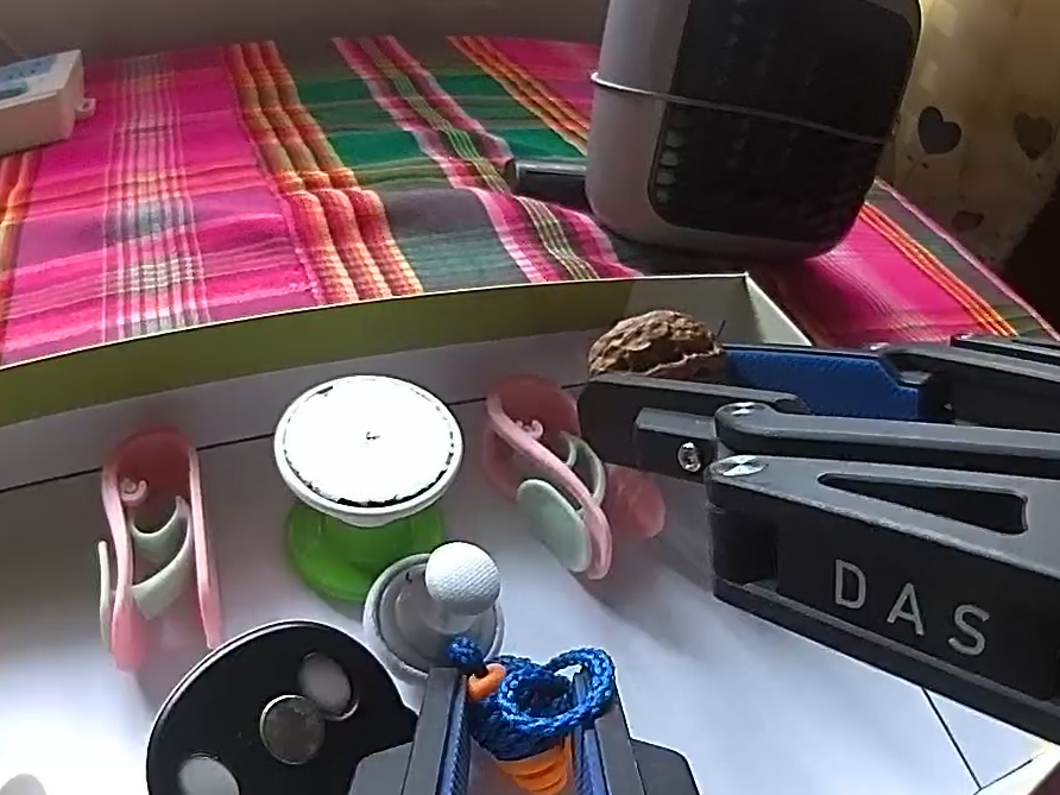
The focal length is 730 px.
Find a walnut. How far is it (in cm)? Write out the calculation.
Pixel: (673, 346)
Opposite edges: (596, 340), (720, 347)
Size in pixels = √((720 − 596)² + (347 − 340)²) = 124 px
Actual size ≈ 2.8 cm
Depth = focal length × actual size ÷ size in pixels = 730 × 2.8 ÷ 124 = 16.5 cm
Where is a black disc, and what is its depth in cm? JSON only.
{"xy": [257, 743], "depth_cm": 10.1}
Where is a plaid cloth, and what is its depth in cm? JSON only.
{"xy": [244, 180], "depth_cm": 24.9}
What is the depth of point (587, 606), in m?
0.155
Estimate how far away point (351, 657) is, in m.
0.117
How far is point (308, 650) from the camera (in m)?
0.114
